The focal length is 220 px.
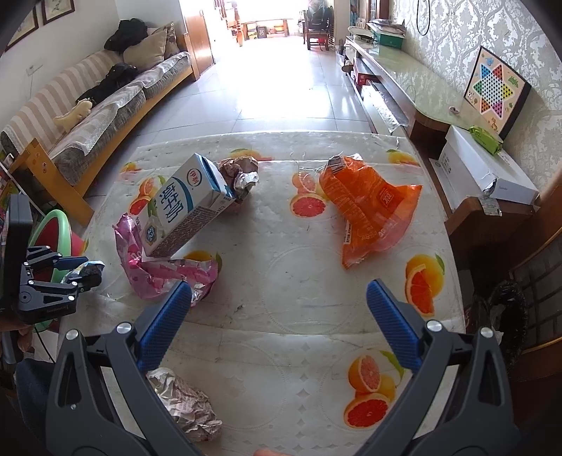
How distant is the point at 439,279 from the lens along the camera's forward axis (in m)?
0.186

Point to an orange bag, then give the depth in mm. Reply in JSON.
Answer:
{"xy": [368, 207], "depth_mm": 200}

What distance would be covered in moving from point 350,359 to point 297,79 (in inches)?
76.85

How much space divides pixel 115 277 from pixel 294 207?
25.0 cm

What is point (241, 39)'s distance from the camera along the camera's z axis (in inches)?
105.69

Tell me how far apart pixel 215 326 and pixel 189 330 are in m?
0.029

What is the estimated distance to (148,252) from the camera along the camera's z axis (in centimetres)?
19.2

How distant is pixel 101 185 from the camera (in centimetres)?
100.4

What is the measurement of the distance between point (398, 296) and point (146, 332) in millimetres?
209

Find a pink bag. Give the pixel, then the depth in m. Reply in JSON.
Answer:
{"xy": [165, 270], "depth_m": 0.193}

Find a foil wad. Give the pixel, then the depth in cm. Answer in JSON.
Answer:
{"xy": [242, 176], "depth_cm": 22.7}

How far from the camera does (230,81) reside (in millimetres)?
1631

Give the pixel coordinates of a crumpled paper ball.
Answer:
(186, 404)

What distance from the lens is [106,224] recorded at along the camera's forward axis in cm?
26.3

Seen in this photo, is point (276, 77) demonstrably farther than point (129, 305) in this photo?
Yes

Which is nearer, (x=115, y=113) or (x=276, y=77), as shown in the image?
(x=115, y=113)

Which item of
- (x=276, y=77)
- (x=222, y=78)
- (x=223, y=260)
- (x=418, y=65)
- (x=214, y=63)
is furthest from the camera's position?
(x=214, y=63)

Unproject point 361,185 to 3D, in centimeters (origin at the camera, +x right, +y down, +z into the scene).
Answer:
(7.9, -4.1, 19.9)

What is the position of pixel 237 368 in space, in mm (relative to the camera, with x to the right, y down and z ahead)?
(-39, 127, 163)

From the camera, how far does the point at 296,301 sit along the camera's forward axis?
19.5 cm

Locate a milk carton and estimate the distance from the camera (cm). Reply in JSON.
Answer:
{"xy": [182, 207], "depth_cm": 18.2}

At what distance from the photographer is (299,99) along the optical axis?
1.297 metres
